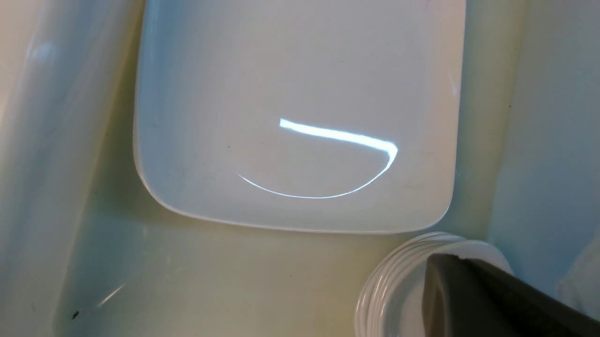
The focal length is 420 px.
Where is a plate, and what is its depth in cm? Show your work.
Location: (300, 117)
Edge pixels: (134, 111), (457, 117)
Apparent size = sqrt((457 - 134)**2 + (117 - 111)**2) = 323 px
Real size ~ 24.4 cm
Depth = focal length * real size / apparent size = 420 * 24.4 / 323 = 31.7 cm
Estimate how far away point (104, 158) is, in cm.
29.6
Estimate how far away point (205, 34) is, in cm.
29.3
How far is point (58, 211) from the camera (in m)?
0.256
